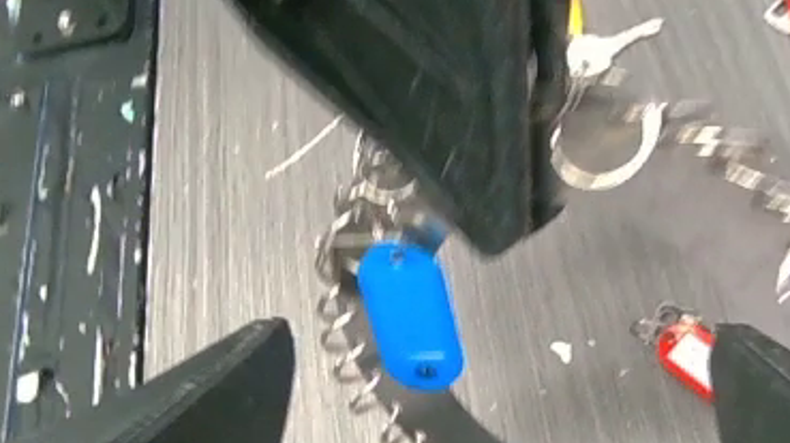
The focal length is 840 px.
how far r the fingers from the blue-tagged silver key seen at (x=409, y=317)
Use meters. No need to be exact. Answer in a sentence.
The blue-tagged silver key seen at (x=409, y=317) sits 0.06 metres from the gripper's fingertips.

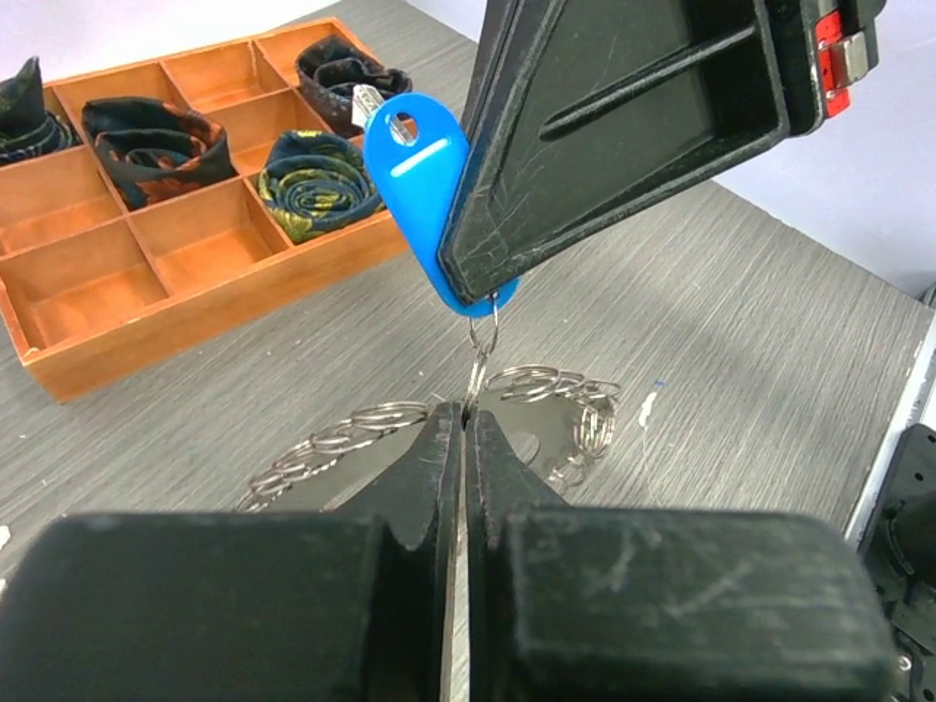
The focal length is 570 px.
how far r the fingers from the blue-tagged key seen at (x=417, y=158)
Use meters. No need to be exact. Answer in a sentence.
The blue-tagged key seen at (x=417, y=158) sits 0.07 metres from the gripper's fingertips.

